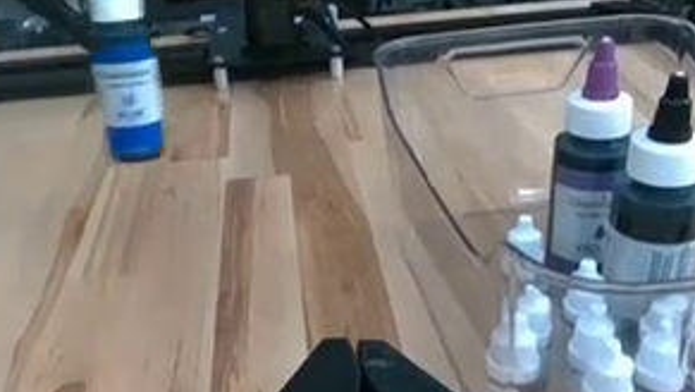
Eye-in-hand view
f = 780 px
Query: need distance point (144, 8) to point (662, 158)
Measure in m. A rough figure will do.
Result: My estimate is 0.28 m.
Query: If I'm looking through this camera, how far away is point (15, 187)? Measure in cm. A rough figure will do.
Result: The depth is 54 cm.
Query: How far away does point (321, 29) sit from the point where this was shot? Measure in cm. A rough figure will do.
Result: Estimated at 75 cm.
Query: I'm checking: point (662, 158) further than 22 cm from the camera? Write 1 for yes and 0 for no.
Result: 1
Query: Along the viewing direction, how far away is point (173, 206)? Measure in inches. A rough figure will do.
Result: Roughly 20 in from the viewpoint.
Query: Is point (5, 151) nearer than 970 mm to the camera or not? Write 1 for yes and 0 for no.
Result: 1
